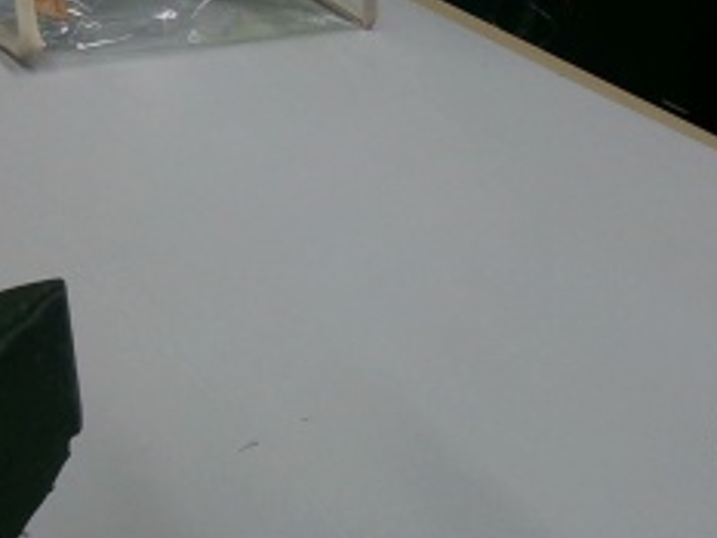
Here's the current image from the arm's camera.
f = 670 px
[request] depth check: the spot at (675, 462) vs the spot at (275, 219), which is farther
[reply] The spot at (275, 219) is the more distant one.
[request] what depth is the spot at (260, 232) at
[reply] It's 266 mm away.
[request] I'd like to know which is nearer the camera: the spot at (207, 462) or the spot at (152, 47).
[reply] the spot at (207, 462)
[request] How far off is the spot at (10, 305) from whoever took this picture?
[reply] The camera is 76 mm from the spot at (10, 305).
